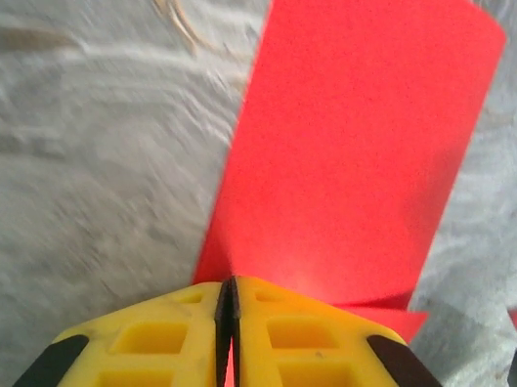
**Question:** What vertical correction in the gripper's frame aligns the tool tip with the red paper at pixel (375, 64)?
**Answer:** up 1.9 in

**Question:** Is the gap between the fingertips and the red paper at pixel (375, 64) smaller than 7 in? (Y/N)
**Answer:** Y

